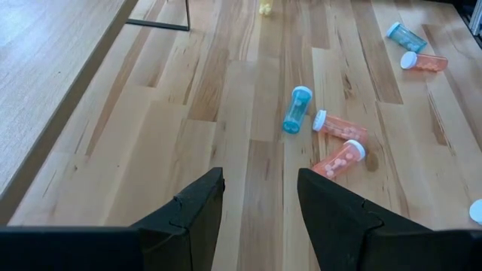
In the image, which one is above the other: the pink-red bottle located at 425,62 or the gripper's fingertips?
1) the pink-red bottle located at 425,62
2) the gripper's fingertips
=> 1
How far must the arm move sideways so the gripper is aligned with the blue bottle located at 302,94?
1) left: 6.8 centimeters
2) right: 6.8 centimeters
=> 2
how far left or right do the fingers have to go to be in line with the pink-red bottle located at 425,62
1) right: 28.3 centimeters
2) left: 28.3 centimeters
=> 1
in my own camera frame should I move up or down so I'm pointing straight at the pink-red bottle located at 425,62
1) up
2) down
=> 1
